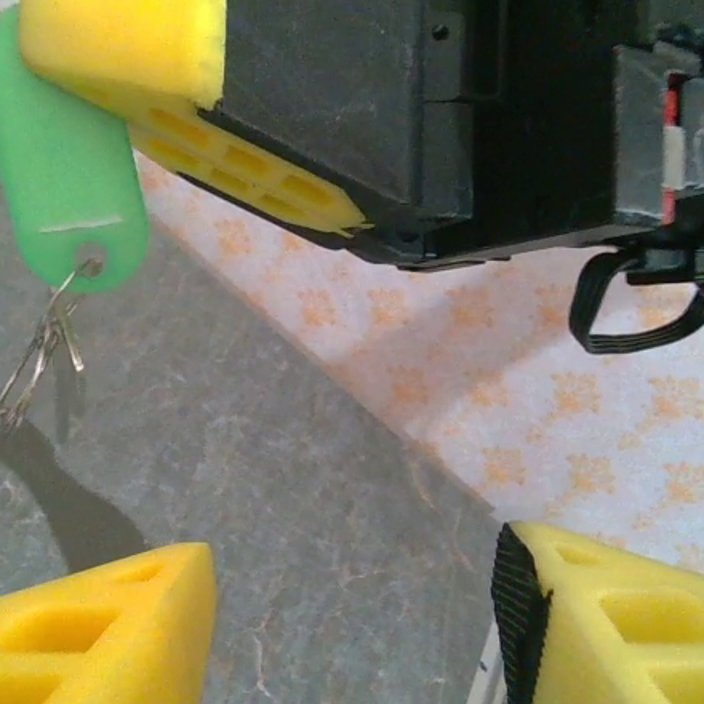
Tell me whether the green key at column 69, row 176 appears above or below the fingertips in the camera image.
The green key at column 69, row 176 appears above the fingertips in the camera image.
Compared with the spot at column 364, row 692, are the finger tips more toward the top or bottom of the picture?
The finger tips are closer to the top edge than the spot at column 364, row 692.
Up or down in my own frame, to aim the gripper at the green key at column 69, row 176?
It's up.
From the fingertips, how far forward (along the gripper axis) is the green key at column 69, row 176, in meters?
Still 0.035 meters.
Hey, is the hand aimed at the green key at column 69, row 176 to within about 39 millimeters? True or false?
false
